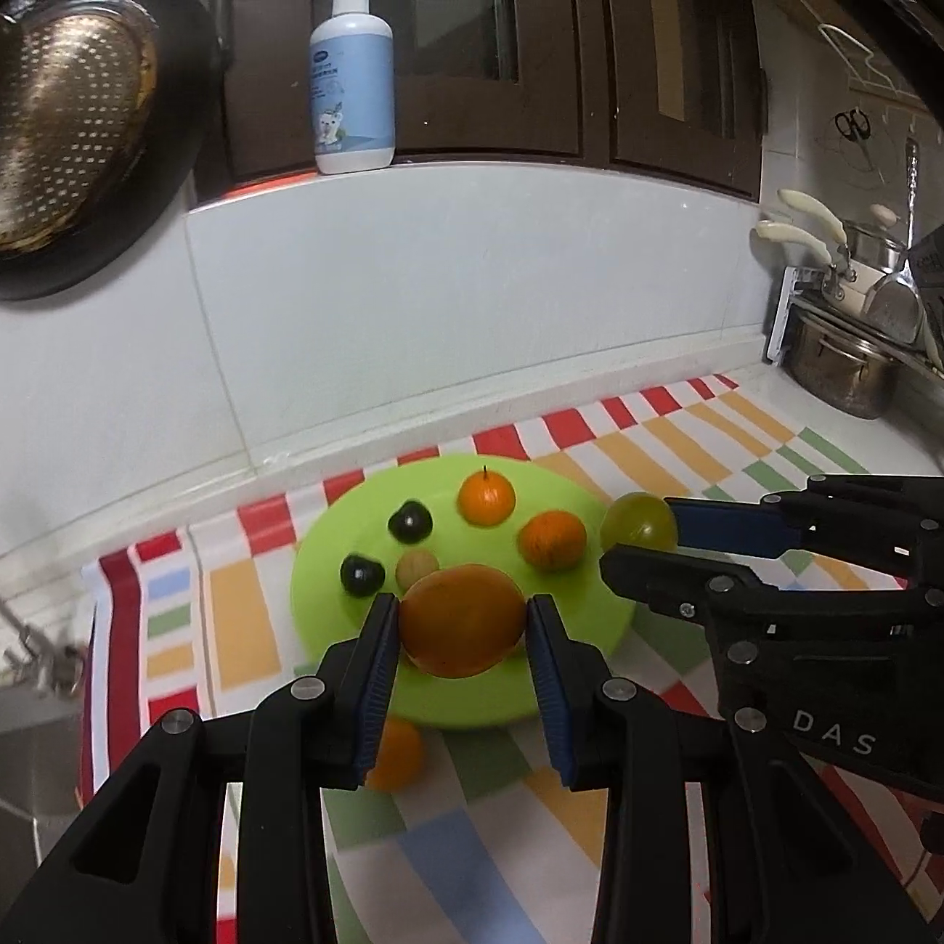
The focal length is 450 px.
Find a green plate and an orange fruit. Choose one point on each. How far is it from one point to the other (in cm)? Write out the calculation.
Green plate: at (497, 696), depth ≈ 21.2 cm
Orange fruit: at (461, 617), depth ≈ 10.5 cm
Difference across the image ≈ 7.7 cm
Depth difference = 21.2 - 10.5 = 10.7 cm
Total distance = √(difference across the image² + depth difference²) = √(7.7² + 10.7²) = 13.2 cm
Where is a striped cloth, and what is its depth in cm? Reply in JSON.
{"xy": [481, 853], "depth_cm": 15.8}
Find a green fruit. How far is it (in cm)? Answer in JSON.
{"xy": [639, 519], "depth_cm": 14.6}
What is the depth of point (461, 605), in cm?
10.6
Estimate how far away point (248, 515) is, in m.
0.32
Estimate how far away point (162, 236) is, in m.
0.20
